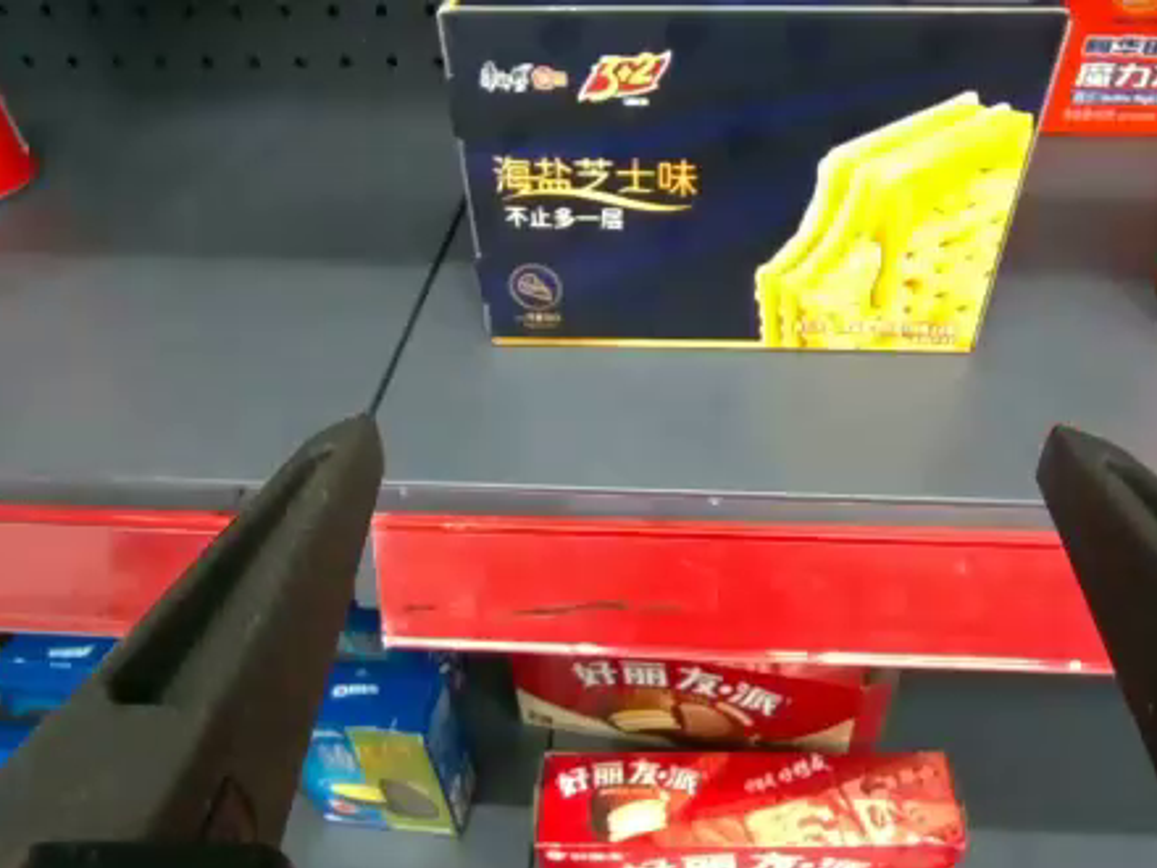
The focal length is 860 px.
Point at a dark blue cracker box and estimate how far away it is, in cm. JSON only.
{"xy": [755, 172], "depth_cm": 25.5}
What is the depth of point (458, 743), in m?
0.565
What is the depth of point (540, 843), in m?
0.492
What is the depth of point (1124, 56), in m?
0.415
